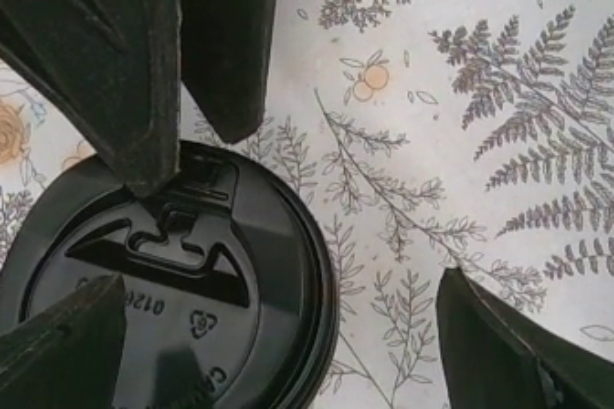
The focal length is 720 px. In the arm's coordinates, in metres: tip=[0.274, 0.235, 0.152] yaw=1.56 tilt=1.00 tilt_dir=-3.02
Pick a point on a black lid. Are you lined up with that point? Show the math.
Black lid: pixel (223, 263)
Spot straight below the gripper: (301, 291)
Error right in the picture ≈ -0.019 m
Error up in the picture ≈ 0.007 m
Picture right, in the arm's axes = (cos(yaw), sin(yaw)) = (cos(1.56), sin(1.56)) = (0.011, 1.000)
Picture up, in the arm's axes = (-sin(yaw), cos(yaw)) = (-1.000, 0.011)
Move = error right × picture right + error up × picture up = -0.019 × (0.011, 1.000) + 0.007 × (-1.000, 0.011) = (-0.007, -0.019) m
Goal = tip + move = (0.274, 0.235) + (-0.007, -0.019) = (0.267, 0.216) m
Distance to move = √((-0.007)² + (-0.019)²) = 0.02025 m
Lined up (within 0.02 m)? 0.02025 ≥ 0.02, so no
